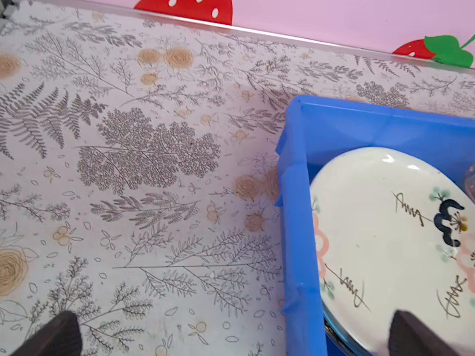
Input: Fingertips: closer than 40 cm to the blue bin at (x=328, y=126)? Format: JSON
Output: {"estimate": true}
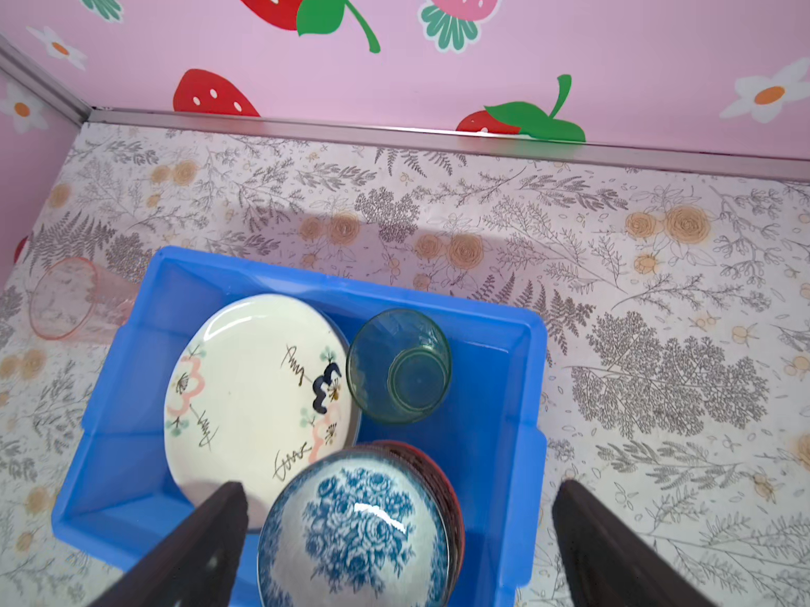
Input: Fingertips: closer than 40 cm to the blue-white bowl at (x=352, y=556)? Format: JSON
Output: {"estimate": true}
